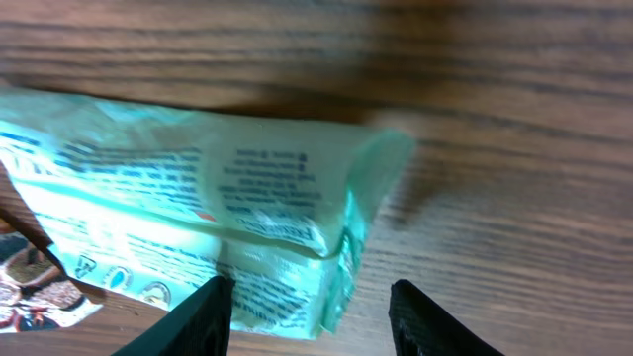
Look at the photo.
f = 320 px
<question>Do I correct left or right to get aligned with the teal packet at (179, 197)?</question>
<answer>left</answer>
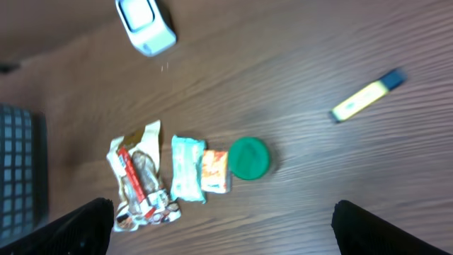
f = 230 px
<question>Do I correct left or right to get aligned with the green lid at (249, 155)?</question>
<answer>right</answer>
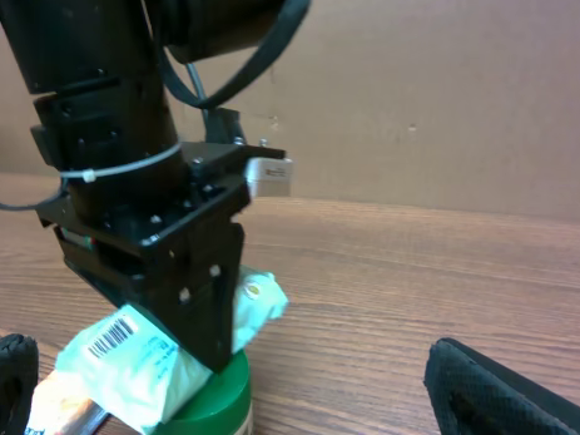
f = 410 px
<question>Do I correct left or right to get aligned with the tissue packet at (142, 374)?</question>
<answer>left</answer>
